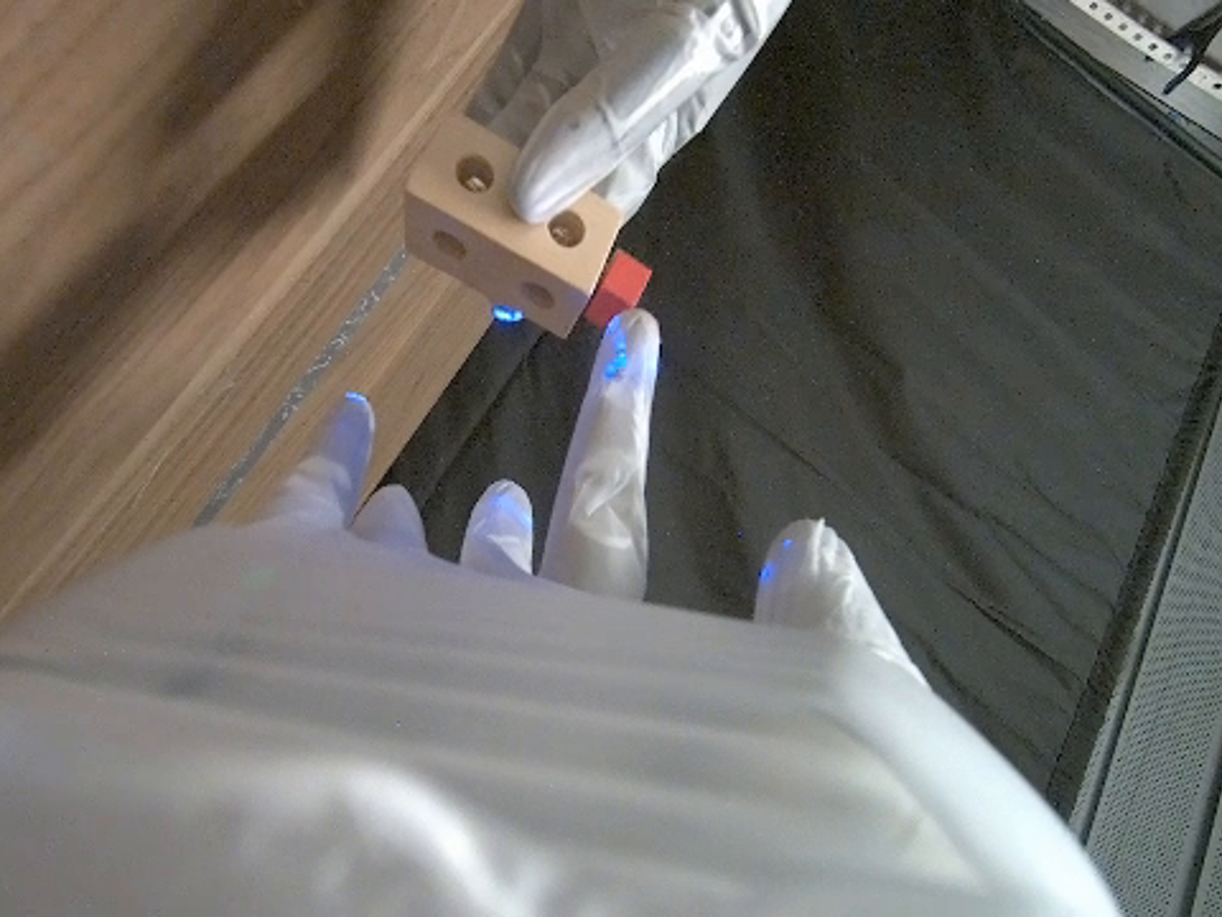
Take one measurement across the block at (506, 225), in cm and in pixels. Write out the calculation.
Real span ≈ 5.9 cm
Edges: (414, 170), (597, 280)
Span in the image = √((597 - 414)² + (280 - 170)²) = 214 px
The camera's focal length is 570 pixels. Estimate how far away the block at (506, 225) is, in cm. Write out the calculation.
Depth = focal length · real span / span in the image = 570 · 5.9 / 214 = 15.7 cm
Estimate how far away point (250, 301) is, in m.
0.272
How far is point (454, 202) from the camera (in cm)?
15.9
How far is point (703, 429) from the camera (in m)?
0.660
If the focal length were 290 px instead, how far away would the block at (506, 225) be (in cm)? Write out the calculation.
Depth = focal length · real span / span in the image = 290 · 5.9 / 214 = 8.0 cm
